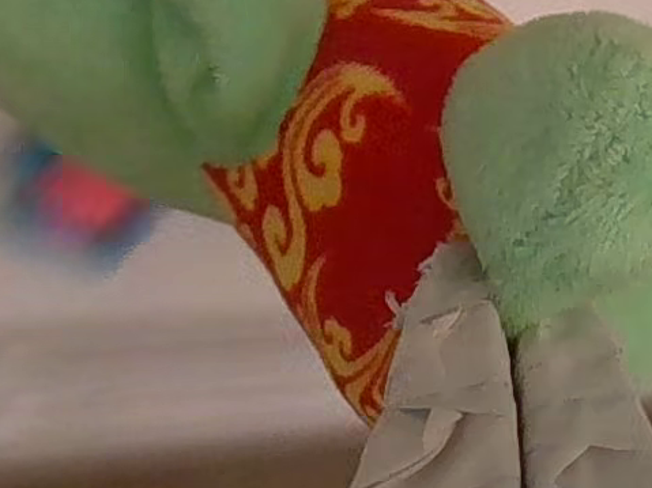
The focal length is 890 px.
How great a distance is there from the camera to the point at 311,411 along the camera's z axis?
2.734 ft

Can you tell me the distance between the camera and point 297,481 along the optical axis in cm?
87.8

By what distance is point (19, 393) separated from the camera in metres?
0.783

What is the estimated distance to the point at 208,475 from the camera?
2.830 feet

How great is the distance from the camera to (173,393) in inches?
31.96

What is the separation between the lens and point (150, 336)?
79.3cm

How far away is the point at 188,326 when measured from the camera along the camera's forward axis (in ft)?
2.555

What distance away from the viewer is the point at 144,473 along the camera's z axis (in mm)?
852

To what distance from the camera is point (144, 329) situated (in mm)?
773
